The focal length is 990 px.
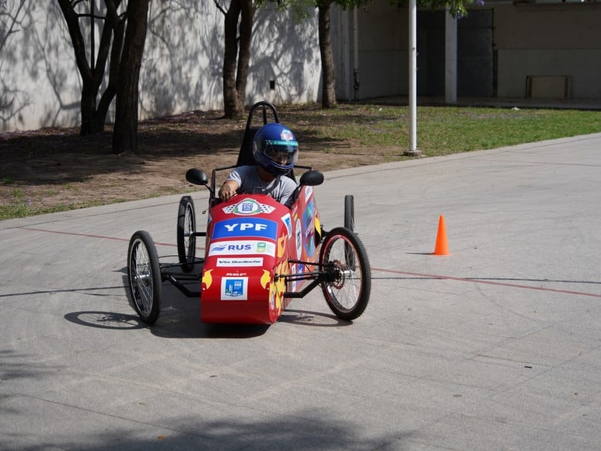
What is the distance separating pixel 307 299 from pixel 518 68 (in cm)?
2860

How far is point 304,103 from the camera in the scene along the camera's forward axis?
33500 millimetres

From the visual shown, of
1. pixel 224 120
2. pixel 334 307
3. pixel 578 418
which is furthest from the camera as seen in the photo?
pixel 224 120

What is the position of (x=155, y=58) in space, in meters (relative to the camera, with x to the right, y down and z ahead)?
(-4.00, -4.61, 27.45)

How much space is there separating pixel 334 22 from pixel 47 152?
1712cm

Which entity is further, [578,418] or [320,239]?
[320,239]

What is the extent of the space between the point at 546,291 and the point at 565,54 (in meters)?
27.2

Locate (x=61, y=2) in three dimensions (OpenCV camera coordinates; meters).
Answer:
(-5.13, -4.79, 21.36)

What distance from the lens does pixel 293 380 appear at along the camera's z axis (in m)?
5.86

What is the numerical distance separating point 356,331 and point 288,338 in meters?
0.51

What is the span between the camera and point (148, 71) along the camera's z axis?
27.2 meters

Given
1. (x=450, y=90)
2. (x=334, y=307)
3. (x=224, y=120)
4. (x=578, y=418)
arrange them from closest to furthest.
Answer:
(x=578, y=418) → (x=334, y=307) → (x=224, y=120) → (x=450, y=90)

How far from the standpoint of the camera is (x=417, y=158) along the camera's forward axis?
18.1 metres

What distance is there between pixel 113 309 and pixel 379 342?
2217mm

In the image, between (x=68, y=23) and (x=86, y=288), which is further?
(x=68, y=23)

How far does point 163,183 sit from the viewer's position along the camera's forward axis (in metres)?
15.2

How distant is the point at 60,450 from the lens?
15.8 ft

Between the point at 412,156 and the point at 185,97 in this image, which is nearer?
the point at 412,156

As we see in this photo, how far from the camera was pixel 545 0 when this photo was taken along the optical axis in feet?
118

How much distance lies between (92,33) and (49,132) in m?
2.85

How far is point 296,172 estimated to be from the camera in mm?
16563

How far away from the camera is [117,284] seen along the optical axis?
8.49 metres

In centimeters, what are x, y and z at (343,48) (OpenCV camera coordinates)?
(149, -617, 3459)
